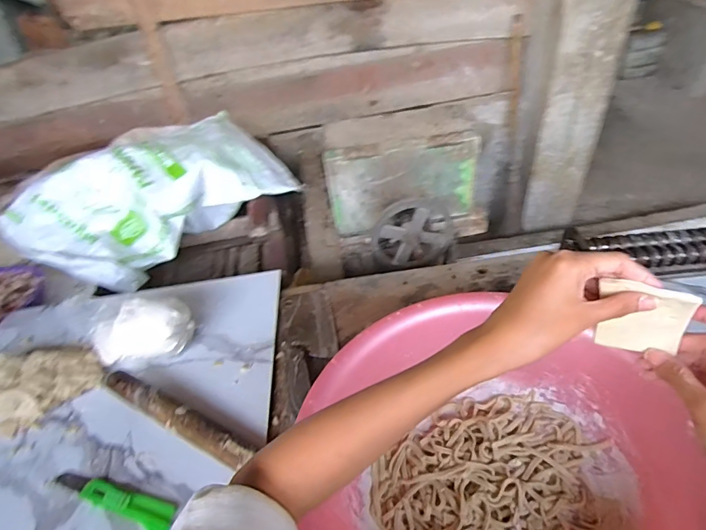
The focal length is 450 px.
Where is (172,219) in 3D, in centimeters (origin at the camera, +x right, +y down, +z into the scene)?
(-46.1, -11.3, 120.9)

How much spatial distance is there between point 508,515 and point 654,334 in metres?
0.269

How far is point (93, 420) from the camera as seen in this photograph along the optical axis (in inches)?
25.49

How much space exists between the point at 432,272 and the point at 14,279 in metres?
1.017

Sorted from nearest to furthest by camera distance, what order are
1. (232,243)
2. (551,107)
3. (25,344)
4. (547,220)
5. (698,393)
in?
(698,393) → (25,344) → (232,243) → (551,107) → (547,220)

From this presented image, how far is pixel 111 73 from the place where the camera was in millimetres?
1492

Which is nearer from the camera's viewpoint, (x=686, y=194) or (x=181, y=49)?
(x=181, y=49)

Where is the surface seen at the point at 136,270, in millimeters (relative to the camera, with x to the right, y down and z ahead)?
(-541, 18, 1184)

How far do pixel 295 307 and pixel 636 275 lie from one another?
548mm

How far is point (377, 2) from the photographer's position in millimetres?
1538

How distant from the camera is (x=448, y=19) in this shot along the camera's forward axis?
161.3 cm

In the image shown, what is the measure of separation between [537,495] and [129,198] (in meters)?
1.148

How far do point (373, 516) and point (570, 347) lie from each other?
31.1 cm

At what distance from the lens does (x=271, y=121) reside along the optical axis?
1.744m

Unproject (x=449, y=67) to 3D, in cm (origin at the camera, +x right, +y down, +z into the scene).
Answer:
(37.0, -74.1, 172.5)

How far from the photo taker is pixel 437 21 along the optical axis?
1.611 m

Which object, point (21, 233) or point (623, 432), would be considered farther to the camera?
point (21, 233)

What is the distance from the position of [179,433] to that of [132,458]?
74 millimetres

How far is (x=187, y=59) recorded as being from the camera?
61.92 inches

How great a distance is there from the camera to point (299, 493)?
30.4 cm

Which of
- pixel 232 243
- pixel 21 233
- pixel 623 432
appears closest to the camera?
pixel 623 432

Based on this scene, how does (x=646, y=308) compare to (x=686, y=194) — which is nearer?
(x=646, y=308)

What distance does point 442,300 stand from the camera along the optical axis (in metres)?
0.567
